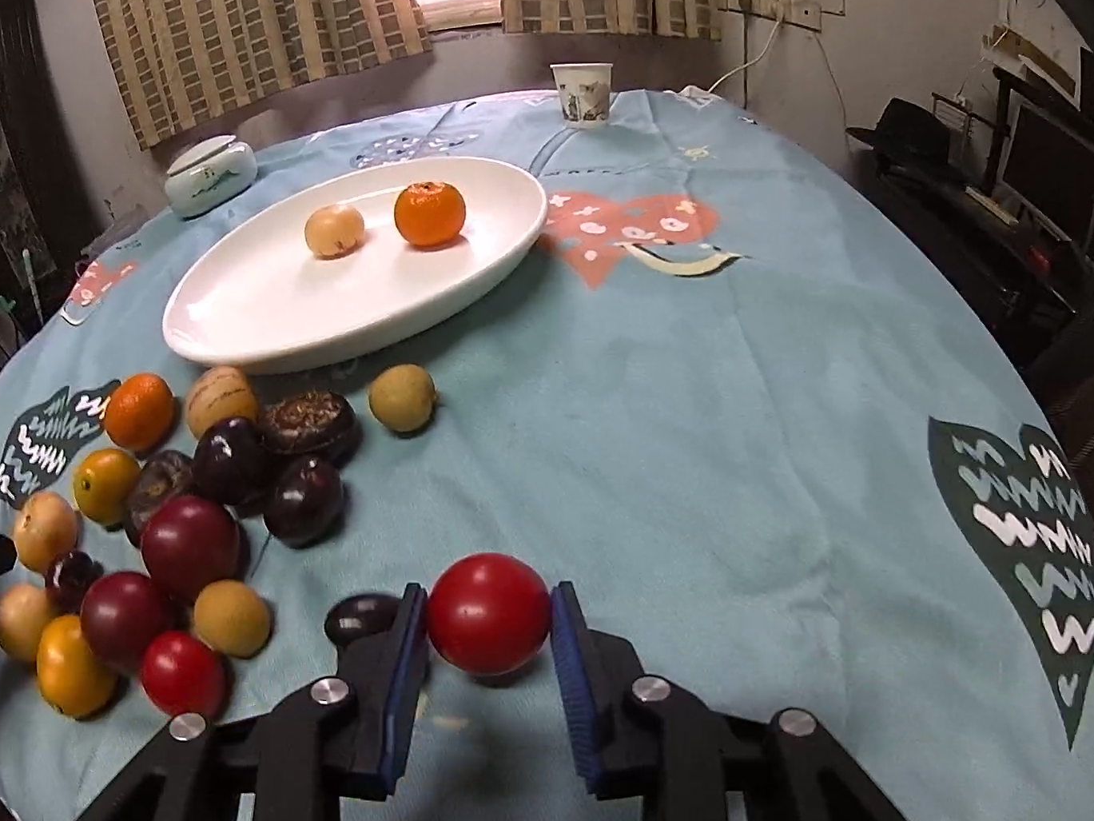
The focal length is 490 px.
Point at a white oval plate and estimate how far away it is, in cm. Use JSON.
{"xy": [258, 311], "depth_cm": 28.2}
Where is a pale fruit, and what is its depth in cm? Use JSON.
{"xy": [334, 231], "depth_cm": 29.1}
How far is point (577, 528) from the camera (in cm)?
16.3
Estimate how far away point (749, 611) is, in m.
0.131
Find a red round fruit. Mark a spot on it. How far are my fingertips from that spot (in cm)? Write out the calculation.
Where the fingertips would meet: at (496, 609), depth ≈ 12.9 cm
Red round fruit: at (487, 625), depth ≈ 10.3 cm
Forward = object depth − fingertip depth = 10.3 − 12.9 = -2.6 cm
Right of the fingertips ≈ -0.2 cm
Down from the fingertips ≈ -0.4 cm
Distance = √(forward² + right² + down²) = √((-2.6)² + (-0.2)² + (-0.4)²) = 2.6 cm
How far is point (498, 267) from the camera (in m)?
0.215
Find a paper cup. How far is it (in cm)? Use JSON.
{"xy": [580, 93], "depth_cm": 42.6}
